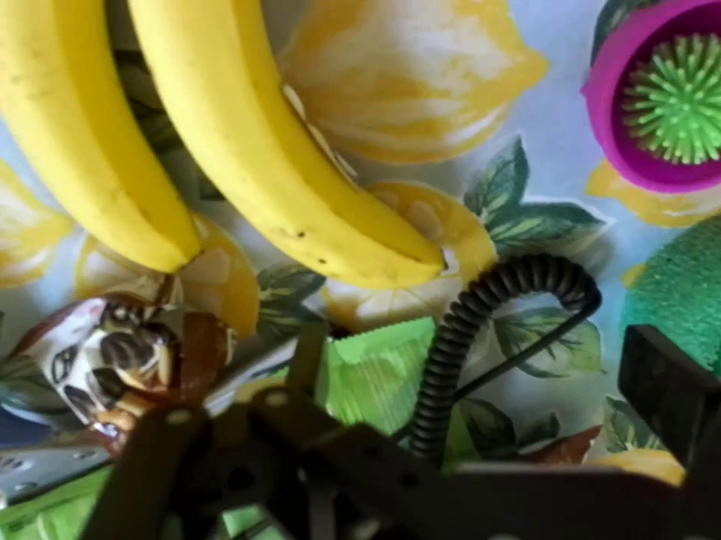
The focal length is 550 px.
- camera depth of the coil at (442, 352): 0.220 m
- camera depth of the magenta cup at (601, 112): 0.162 m
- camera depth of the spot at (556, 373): 0.245 m
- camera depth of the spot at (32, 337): 0.229 m
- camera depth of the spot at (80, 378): 0.210 m
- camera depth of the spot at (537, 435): 0.267 m
